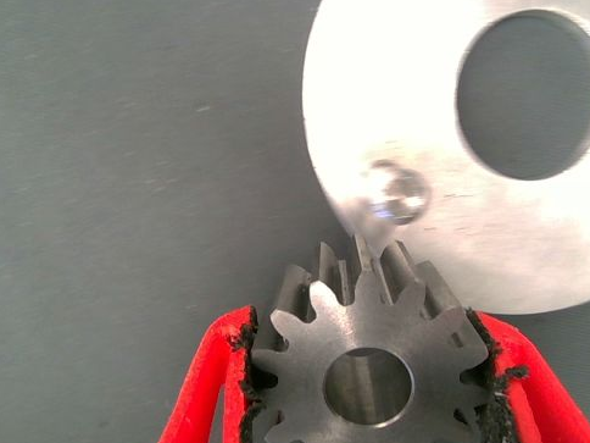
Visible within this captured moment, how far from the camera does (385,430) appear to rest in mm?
83

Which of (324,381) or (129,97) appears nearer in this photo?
(324,381)

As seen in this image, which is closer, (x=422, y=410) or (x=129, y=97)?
(x=422, y=410)

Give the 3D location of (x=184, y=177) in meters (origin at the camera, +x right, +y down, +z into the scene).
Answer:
(-0.034, -0.014, 0.148)

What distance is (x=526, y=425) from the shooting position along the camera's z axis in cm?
6.9

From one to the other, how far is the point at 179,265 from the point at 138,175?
31 millimetres

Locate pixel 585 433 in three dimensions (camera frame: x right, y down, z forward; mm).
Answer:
(40, 30, 64)

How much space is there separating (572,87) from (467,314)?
9.8 cm

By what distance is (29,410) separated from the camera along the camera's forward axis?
0.523 ft

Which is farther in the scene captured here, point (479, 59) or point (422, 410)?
point (479, 59)

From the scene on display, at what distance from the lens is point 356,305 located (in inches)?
3.14

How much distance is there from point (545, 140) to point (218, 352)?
0.399ft

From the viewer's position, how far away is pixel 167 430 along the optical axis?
68 mm

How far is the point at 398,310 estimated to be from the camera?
80 mm

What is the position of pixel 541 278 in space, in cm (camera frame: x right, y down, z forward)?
(8.0, 1.9, 14.9)

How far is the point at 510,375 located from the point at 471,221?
0.258ft

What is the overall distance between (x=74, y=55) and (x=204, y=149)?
0.05 m

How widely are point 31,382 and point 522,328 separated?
0.16 metres

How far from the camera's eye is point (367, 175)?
14.3 cm

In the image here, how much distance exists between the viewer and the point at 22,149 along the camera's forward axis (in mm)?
146

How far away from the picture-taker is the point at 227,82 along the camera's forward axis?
14.3 centimetres
